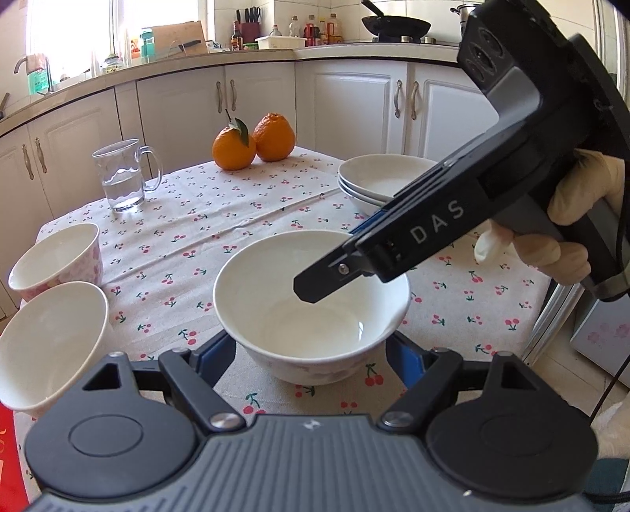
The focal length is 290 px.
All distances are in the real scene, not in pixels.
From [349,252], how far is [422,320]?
0.392 feet

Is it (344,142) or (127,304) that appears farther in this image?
(344,142)

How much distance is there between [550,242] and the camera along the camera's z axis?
9.7cm

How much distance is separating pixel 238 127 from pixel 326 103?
2.947 ft

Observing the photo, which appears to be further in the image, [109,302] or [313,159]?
[313,159]

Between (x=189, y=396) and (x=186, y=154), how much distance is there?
4.079ft

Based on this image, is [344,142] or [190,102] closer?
[190,102]

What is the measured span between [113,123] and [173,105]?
0.829 ft

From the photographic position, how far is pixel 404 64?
805 millimetres

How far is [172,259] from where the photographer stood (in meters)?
0.274

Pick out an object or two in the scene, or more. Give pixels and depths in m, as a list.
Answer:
- cherry-print table [244, 221]: 0.335 m
- white bowl [276, 284]: 0.188 m

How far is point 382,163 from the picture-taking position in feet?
1.349

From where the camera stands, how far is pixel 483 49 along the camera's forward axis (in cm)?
9.4

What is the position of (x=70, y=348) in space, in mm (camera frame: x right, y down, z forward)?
(-183, 63, 159)

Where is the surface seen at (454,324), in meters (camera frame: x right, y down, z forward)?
(0.109, 0.046, 0.204)

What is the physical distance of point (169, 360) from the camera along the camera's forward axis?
88 mm

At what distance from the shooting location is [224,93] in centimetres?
105.9

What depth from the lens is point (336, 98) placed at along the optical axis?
111.5cm
